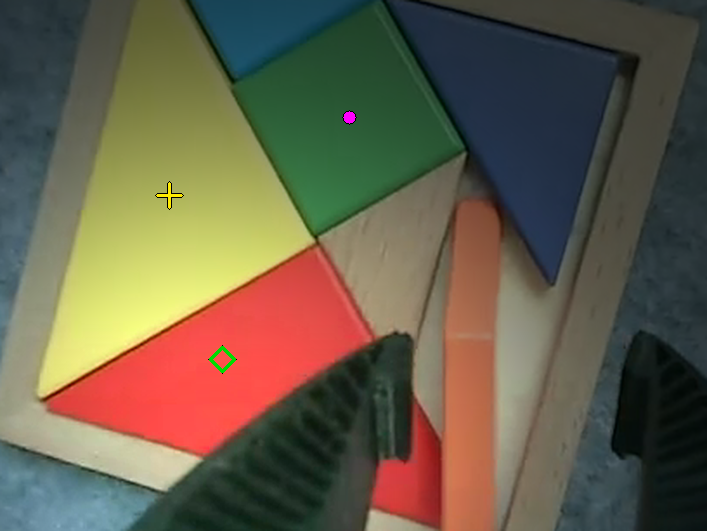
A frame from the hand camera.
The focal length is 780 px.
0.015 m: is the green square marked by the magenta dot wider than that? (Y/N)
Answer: Y
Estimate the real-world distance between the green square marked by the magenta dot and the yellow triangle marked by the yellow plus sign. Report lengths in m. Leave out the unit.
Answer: 0.042
